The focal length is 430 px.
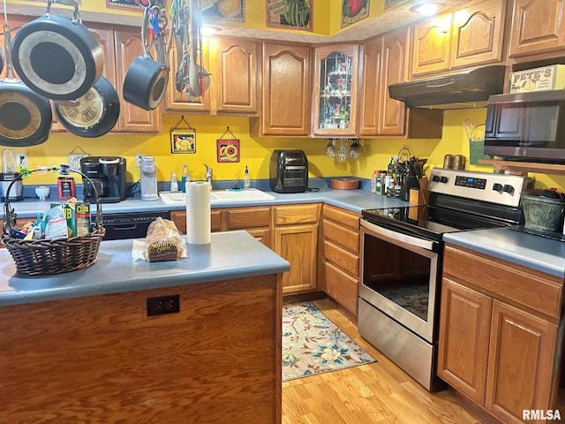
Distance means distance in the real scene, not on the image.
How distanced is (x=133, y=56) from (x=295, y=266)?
2.01 m

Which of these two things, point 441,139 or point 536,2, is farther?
point 441,139

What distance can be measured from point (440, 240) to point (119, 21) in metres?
2.53

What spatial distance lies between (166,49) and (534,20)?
1.76 metres

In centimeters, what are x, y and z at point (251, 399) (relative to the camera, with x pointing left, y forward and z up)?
(12, 166, -73)

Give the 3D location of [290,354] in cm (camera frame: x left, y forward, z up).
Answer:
(-5, 276, -92)

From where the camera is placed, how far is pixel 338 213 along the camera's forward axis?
128 inches

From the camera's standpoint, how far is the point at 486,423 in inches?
83.0

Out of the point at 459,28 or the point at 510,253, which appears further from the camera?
the point at 459,28

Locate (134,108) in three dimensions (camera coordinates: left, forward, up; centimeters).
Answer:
(110, 317, 77)

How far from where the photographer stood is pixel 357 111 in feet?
11.6

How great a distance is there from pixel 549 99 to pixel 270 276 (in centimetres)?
150

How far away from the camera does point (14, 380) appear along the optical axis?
1.35m

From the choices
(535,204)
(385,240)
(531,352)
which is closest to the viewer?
(531,352)

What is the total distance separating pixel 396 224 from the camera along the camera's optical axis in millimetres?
2543

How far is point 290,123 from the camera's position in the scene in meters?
3.64

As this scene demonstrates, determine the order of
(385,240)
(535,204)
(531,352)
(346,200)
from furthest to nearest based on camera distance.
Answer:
(346,200) > (385,240) > (535,204) > (531,352)

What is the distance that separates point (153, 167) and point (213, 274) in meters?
1.95

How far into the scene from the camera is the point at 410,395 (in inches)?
92.5

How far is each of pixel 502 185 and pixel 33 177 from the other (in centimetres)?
328

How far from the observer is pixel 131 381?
147 cm

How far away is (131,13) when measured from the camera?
2.78 meters

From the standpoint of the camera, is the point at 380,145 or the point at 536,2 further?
the point at 380,145
